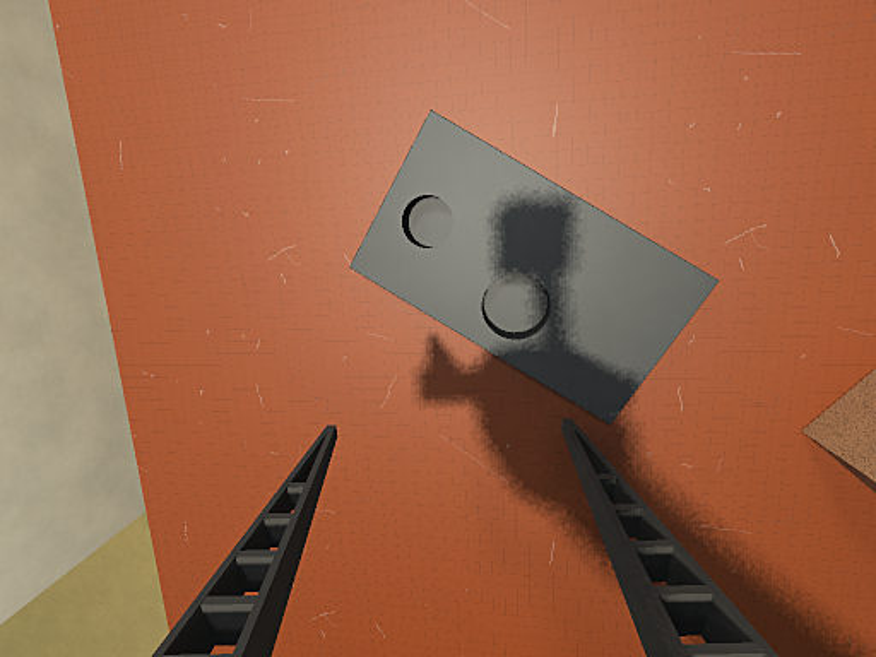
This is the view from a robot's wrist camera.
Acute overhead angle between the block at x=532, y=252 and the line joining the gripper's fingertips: 32°
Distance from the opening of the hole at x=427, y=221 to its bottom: 2.0 centimeters
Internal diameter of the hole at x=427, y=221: 3.1 centimeters
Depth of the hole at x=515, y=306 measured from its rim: 2.0 centimeters
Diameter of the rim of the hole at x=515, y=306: 4.1 centimeters
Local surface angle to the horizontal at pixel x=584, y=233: 0°
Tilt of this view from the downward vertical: 15°
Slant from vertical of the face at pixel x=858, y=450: 0°
